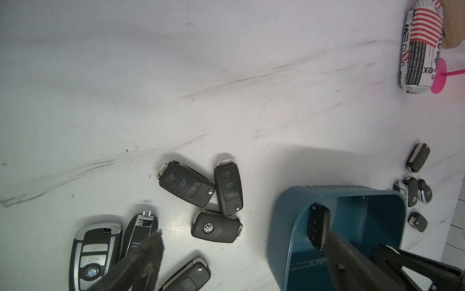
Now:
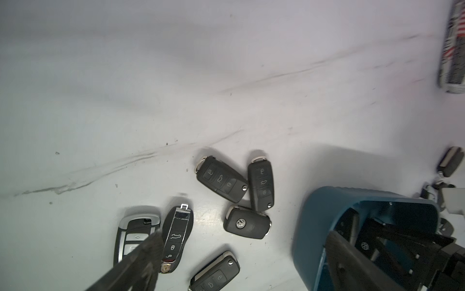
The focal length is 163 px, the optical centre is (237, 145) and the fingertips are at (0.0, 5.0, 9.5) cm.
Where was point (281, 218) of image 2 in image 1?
[253, 220]
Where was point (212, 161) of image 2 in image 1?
[174, 166]
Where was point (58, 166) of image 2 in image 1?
[6, 178]
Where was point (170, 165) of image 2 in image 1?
[131, 172]
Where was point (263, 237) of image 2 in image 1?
[234, 240]
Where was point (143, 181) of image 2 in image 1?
[102, 189]
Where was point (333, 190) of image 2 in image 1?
[302, 190]
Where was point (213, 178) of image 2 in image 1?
[175, 183]
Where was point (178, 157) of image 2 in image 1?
[139, 163]
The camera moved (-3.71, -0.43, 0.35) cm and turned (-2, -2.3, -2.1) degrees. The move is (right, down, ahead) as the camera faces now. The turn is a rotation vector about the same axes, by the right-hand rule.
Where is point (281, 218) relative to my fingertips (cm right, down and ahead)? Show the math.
In image 1: (253, 220)
Lens distortion: small
Corrected for the turn = (253, 220) rotated by (2, 2.3, 2.1) degrees = (257, 214)
Shift in x = 257 - 281 = -24 px
Pixels from centre = 257 - 237 = 20 px
Depth = (focal length * move right - pixels from centre * move ahead) / shift = (163 * (-3.71) - 20 * 0.35) / (-24) = (-604.73 - 7) / (-24) = -611.73 / (-24) = 25.5 cm
Right of the camera: about 6.9 cm
Down from the camera: about 10.6 cm
From the fingertips = (right, down, depth) - fingertips = (6.9, 10.6, 25.5) - (0.0, 5.0, 9.5) = (6.9, 5.6, 16.0) cm
Would the fingertips close on that exact spot? no
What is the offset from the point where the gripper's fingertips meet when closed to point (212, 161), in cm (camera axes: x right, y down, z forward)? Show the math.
In image 1: (174, 166)
Lens distortion: small
Corrected for the turn = (174, 166) rotated by (2, 2.3, 2.1) degrees = (181, 158)
Shift in x = 181 - 212 = -31 px
Pixels from centre = 181 - 237 = -56 px
Depth = (focal length * move right - pixels from centre * move ahead) / shift = (163 * (-3.71) - (-56) * 0.35) / (-31) = (-604.73 - (-19.6)) / (-31) = -585.13 / (-31) = 18.9 cm
Right of the camera: about -2.9 cm
Down from the camera: about 1.7 cm
From the fingertips = (right, down, depth) - fingertips = (-2.9, 1.7, 18.9) - (0.0, 5.0, 9.5) = (-2.9, -3.3, 9.4) cm
Would the fingertips close on that exact spot? no
